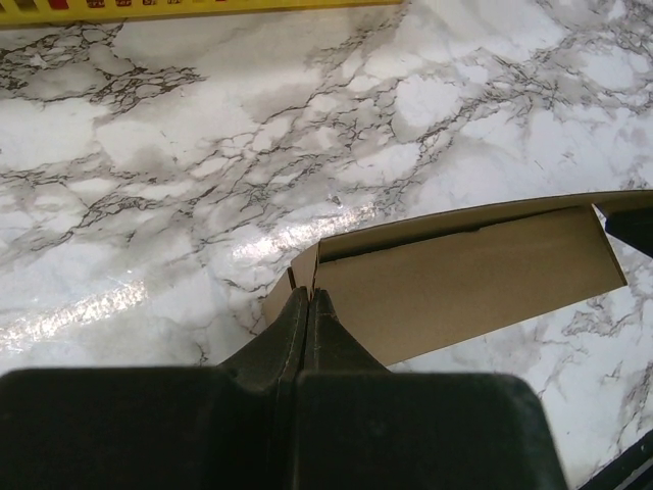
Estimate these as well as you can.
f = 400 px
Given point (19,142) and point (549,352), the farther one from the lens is point (549,352).
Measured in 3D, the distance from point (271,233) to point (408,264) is 111 mm.
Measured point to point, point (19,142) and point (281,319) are 205 mm apart.
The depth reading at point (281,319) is 111 mm.
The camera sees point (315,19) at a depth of 297 mm.
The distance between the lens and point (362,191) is 288 mm.
